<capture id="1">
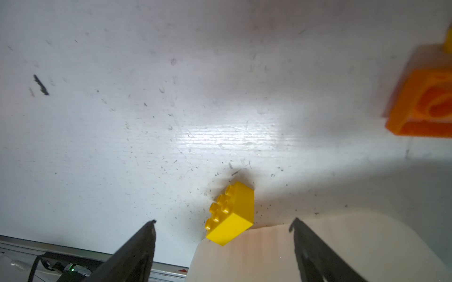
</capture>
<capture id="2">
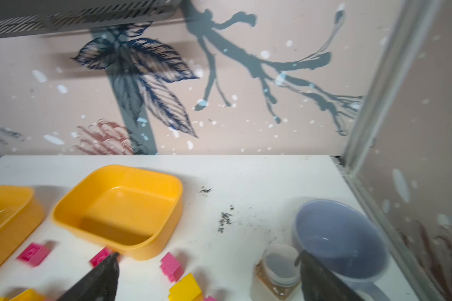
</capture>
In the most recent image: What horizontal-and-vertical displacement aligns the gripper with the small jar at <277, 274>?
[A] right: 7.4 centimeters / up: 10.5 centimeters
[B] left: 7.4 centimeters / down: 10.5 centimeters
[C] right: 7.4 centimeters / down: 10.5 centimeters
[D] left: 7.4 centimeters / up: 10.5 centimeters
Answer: [C]
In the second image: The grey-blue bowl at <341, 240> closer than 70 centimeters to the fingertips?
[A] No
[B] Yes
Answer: [B]
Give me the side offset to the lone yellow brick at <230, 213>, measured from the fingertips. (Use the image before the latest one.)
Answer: Right: 0.6 centimeters
